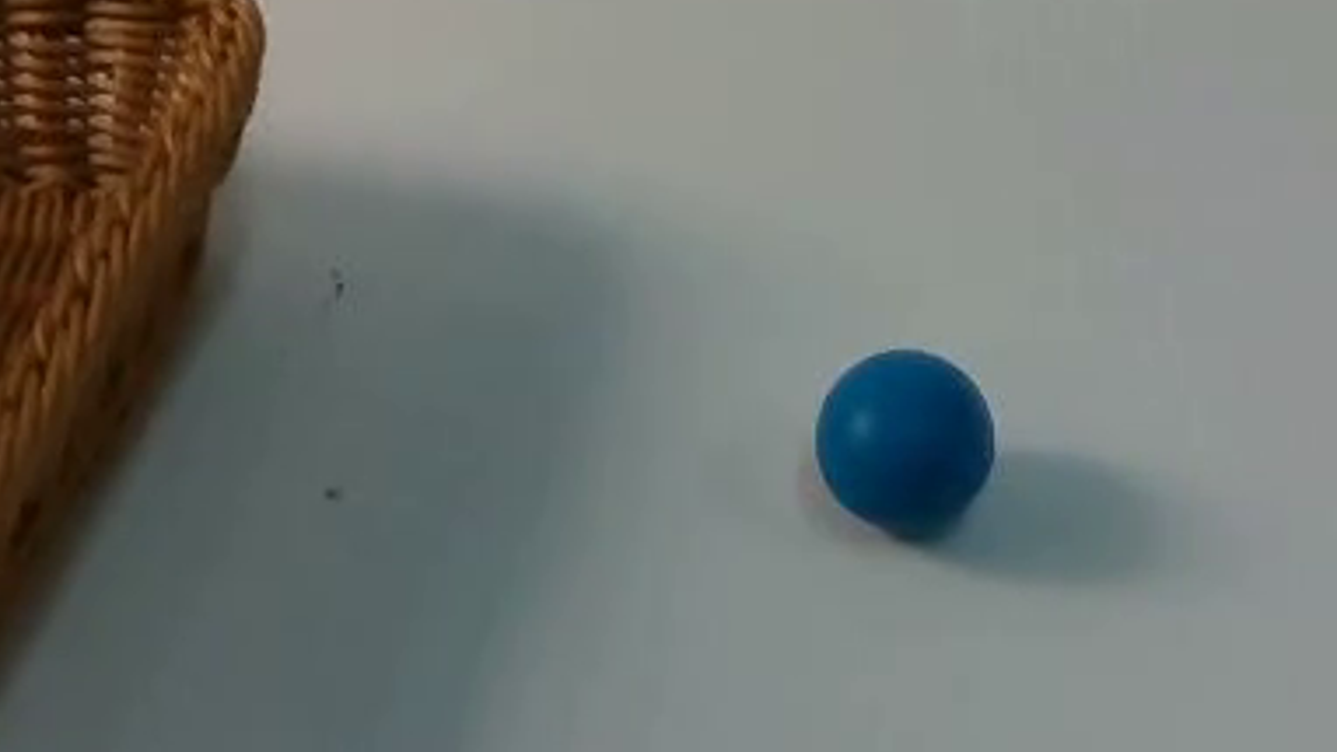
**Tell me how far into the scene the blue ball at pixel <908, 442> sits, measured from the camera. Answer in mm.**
482 mm

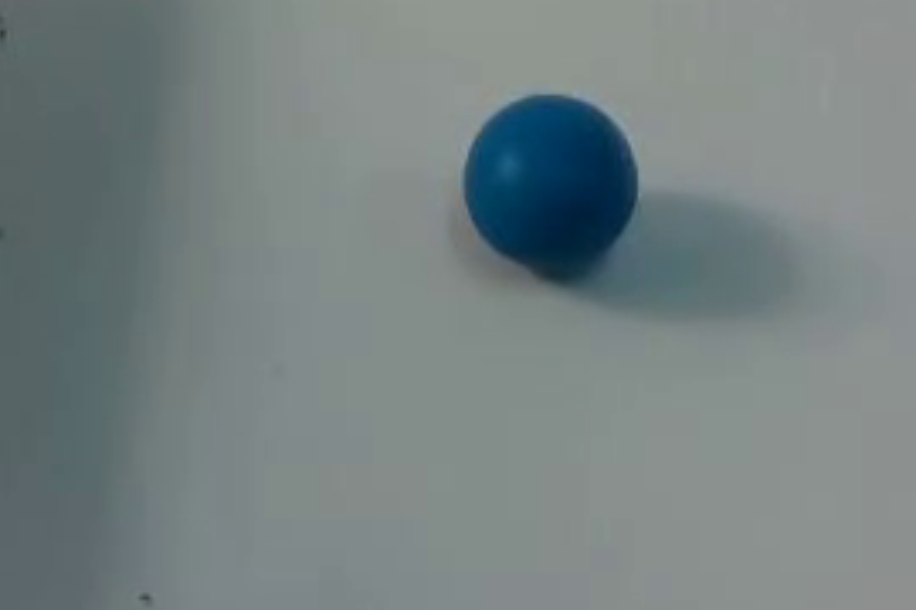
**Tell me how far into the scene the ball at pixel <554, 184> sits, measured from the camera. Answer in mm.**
481 mm

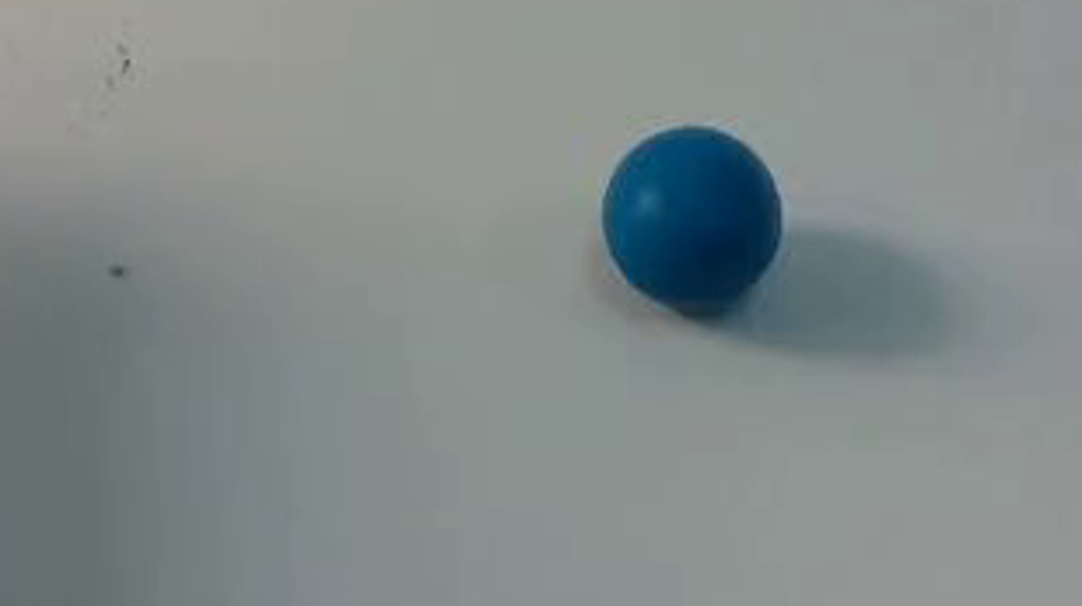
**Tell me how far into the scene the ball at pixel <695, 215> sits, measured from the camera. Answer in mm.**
481 mm

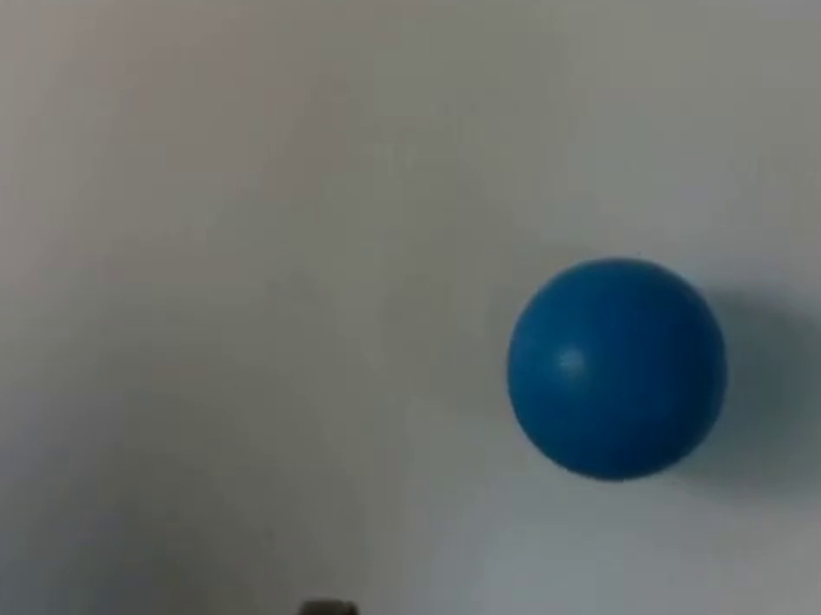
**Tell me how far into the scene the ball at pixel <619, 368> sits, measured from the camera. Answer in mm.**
205 mm

